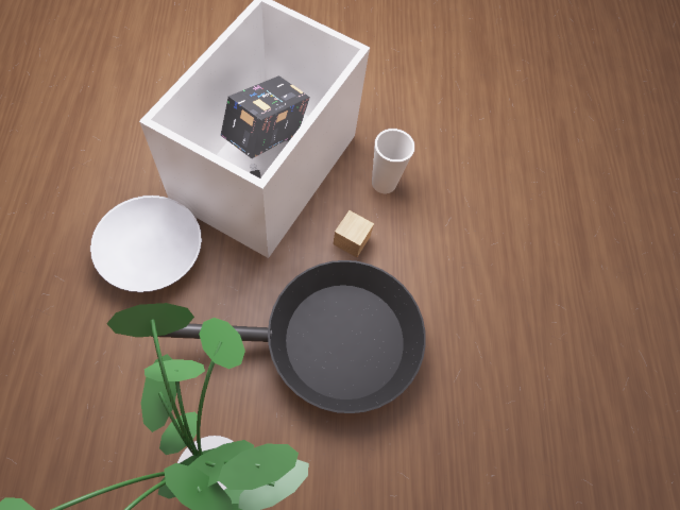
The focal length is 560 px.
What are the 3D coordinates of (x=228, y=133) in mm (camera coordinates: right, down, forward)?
(-171, -188, 866)

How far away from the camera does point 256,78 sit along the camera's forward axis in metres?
1.005

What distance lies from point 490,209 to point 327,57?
15.40 inches

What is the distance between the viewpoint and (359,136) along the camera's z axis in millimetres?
1061

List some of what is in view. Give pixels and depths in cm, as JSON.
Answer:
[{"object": "block", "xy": [353, 234], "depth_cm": 91.7}, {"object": "cup", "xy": [394, 150], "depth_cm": 97.0}, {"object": "pan", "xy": [341, 336], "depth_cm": 88.7}, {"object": "bowl", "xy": [146, 243], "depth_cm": 92.7}]

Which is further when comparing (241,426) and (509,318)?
(509,318)

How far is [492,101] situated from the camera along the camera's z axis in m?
1.124

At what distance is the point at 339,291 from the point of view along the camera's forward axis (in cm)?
91.9

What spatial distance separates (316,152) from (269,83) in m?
0.133

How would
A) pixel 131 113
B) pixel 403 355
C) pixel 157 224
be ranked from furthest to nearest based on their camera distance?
pixel 131 113 → pixel 157 224 → pixel 403 355

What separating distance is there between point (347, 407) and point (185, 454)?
232 millimetres

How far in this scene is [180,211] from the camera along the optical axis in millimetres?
929

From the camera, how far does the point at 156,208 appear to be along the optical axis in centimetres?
93.6

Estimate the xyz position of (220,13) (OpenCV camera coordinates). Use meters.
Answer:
(-0.249, -0.503, 1.166)

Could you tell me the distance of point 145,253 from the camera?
920 mm

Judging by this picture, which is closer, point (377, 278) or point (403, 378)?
point (403, 378)

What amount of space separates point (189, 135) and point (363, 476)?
58.3cm

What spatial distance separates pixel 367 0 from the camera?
121.7 centimetres
